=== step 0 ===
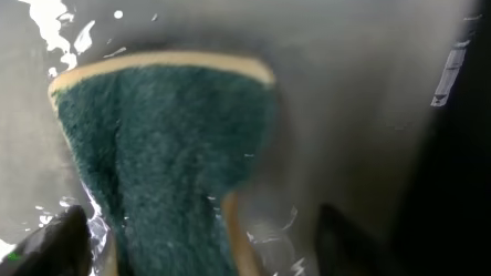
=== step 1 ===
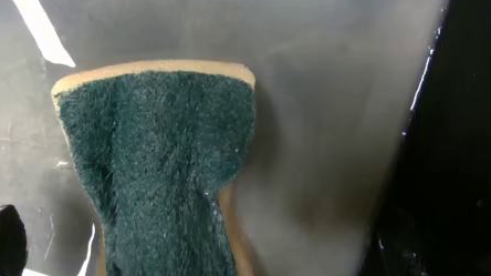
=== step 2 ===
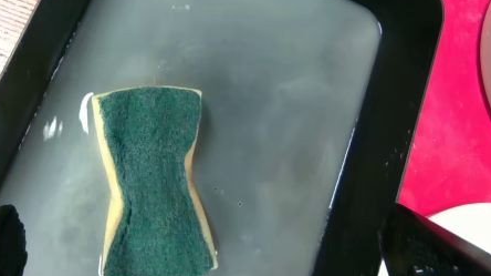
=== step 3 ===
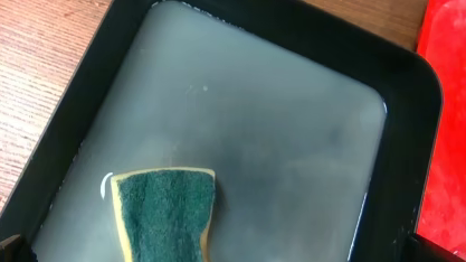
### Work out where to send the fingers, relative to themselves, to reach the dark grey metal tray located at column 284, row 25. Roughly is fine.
4cm right / 3cm up / 15cm forward

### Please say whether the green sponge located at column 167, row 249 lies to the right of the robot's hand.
no

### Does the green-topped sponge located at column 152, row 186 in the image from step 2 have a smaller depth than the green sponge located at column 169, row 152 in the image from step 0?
no

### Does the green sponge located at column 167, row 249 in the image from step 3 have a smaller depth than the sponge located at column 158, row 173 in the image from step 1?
no

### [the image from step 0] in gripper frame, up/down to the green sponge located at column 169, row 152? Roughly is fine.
2cm up

